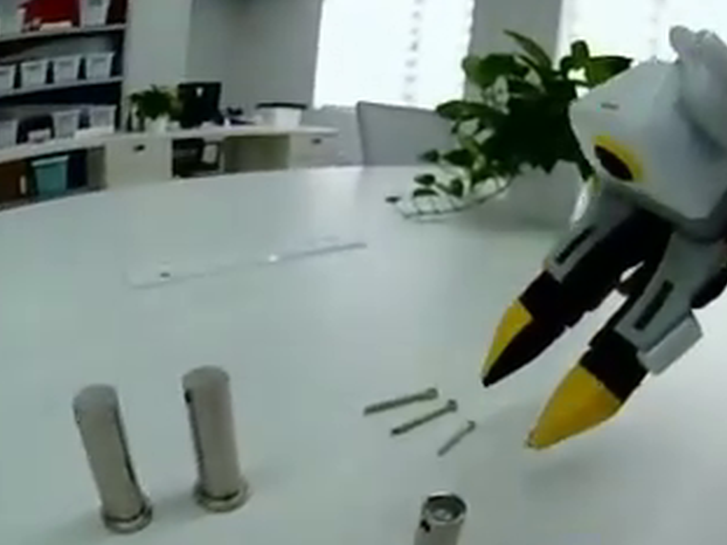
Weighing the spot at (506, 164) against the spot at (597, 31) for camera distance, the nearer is the spot at (506, 164).
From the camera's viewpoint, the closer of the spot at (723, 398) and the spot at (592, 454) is the spot at (592, 454).
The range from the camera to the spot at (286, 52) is 4.665 m.
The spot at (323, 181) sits 1.113 m from the camera.
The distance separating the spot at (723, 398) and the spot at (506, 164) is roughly 0.565 m.
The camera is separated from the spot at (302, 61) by 4.477 m.
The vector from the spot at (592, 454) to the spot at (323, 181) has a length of 0.939 m.
